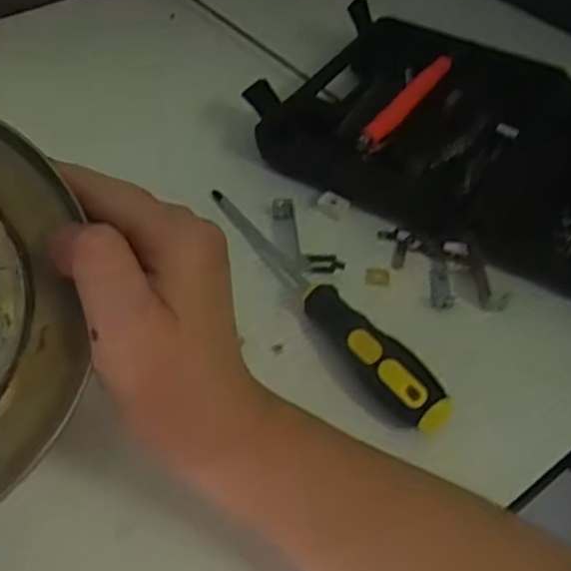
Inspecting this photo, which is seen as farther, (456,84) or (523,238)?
(456,84)

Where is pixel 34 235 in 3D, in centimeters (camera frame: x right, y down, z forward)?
(-8.7, -1.8, 23.8)

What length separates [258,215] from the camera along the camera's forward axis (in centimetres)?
47.4

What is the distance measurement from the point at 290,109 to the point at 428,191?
118 mm

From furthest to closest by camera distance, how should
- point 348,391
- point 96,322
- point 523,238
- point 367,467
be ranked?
point 523,238, point 348,391, point 367,467, point 96,322

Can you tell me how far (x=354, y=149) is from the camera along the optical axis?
495 mm

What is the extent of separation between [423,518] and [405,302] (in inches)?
6.51

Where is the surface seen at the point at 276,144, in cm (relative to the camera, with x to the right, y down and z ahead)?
(-0.7, -10.1, 49.5)

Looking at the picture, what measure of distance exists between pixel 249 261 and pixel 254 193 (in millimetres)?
68

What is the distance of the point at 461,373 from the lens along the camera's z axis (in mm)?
417

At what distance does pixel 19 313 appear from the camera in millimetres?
220

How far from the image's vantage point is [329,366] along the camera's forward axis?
392 mm

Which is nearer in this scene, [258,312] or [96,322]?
[96,322]

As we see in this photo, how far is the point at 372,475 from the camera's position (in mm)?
291

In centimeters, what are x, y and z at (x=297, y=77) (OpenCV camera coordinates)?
(1.0, -17.3, 57.2)

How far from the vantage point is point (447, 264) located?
1.457ft

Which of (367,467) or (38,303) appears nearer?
(38,303)

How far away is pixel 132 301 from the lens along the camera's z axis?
0.697ft

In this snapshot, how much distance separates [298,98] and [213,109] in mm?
75

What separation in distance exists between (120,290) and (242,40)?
0.478 m

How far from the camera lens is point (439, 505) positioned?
291mm

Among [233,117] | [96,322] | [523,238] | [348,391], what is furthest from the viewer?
[233,117]

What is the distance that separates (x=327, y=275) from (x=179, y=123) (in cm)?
19.8
